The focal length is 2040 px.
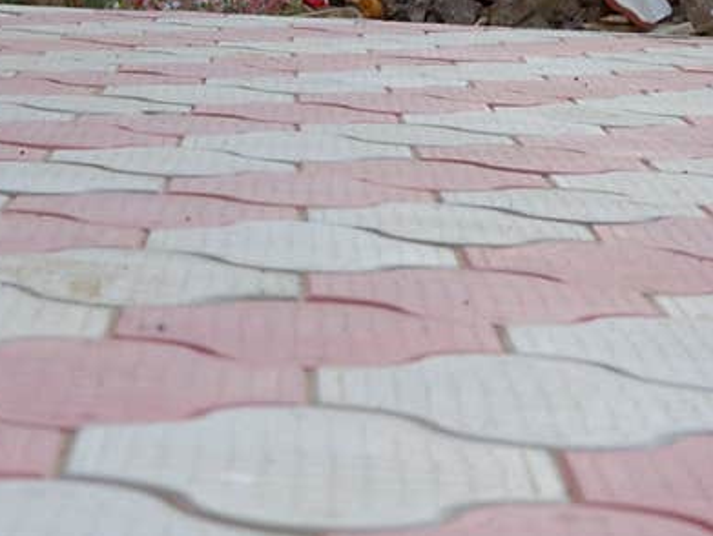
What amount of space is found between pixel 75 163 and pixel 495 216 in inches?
26.6

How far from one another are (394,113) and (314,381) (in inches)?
81.4

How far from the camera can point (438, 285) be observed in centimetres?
237

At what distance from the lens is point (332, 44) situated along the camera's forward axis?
5266mm

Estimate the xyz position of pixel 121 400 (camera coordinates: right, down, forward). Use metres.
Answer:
(-0.21, 0.12, 1.80)

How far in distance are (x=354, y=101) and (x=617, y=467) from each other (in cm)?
245

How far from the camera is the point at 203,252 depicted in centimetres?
247

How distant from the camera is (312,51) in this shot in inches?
198

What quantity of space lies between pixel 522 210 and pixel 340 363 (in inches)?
38.7

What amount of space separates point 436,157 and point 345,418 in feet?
5.34

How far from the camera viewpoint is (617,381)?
197cm

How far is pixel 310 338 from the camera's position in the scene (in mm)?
2070

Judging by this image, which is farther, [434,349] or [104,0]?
[104,0]

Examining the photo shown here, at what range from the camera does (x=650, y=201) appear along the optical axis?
3.05 m

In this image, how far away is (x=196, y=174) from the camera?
3.05 metres

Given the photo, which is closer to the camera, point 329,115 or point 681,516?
point 681,516

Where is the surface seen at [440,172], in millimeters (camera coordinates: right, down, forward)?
(131, -150, 3213)

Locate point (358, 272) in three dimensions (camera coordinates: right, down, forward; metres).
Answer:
(0.00, 0.01, 2.40)

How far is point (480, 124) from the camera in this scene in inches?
151

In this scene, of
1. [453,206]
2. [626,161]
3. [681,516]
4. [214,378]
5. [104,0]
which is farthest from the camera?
[104,0]

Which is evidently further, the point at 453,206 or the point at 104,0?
the point at 104,0

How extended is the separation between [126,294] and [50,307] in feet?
0.35

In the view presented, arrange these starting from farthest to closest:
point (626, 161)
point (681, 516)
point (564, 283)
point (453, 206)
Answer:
1. point (626, 161)
2. point (453, 206)
3. point (564, 283)
4. point (681, 516)
